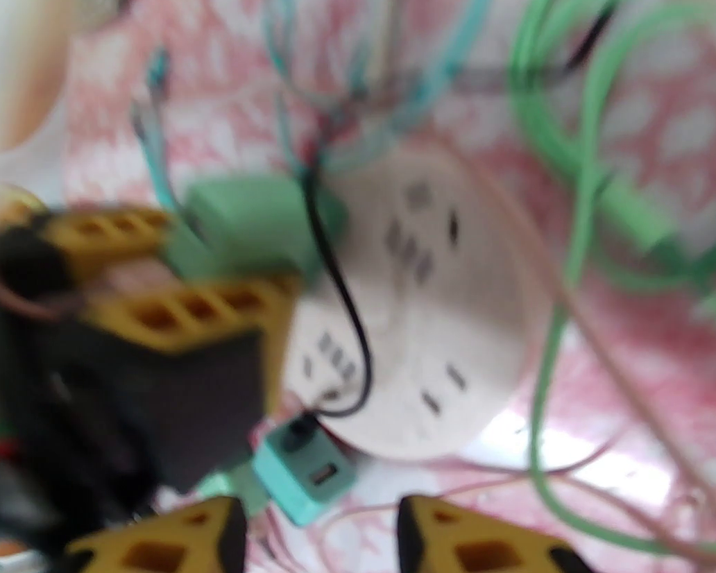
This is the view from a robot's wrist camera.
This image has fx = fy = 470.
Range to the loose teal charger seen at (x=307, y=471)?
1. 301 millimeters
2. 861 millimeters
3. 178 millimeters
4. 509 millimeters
3.
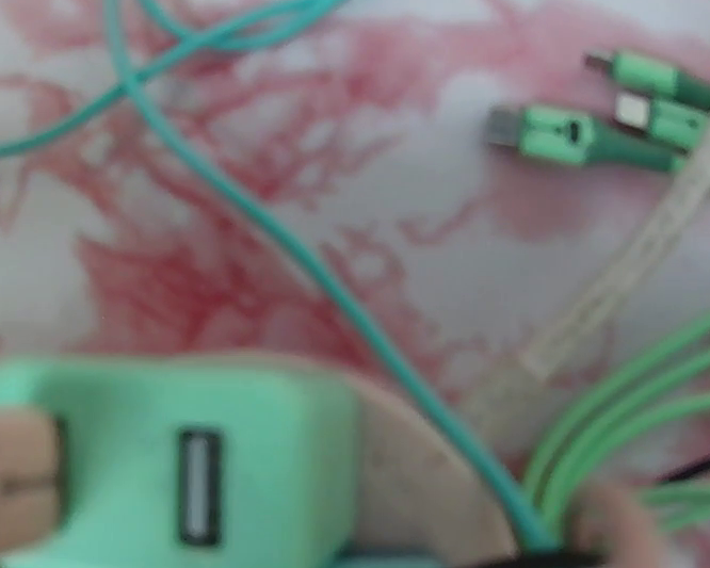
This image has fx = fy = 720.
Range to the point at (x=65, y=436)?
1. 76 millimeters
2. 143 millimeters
1.
